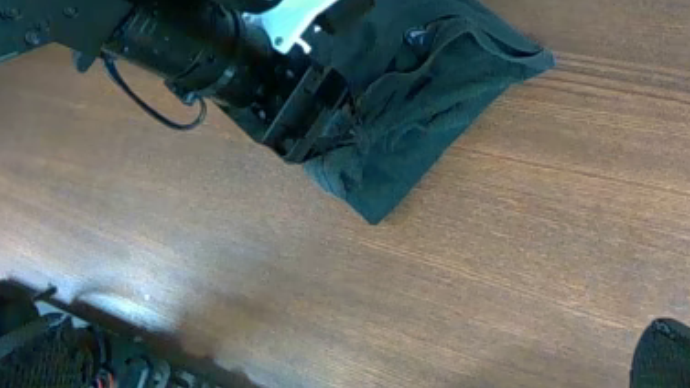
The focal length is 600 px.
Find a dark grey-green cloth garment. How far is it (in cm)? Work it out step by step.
Position in the image: (462, 52)
Edges: (338, 194), (478, 4)
Apparent span = sqrt((478 - 338)^2 + (194 - 4)^2) = 236 px
Real span: about 20.7 cm
Distance = focal length * real span / apparent span = 600 * 20.7 / 236 = 52.6 cm
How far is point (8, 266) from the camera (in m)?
0.694
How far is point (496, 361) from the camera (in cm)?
45.1
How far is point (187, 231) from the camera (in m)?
0.609
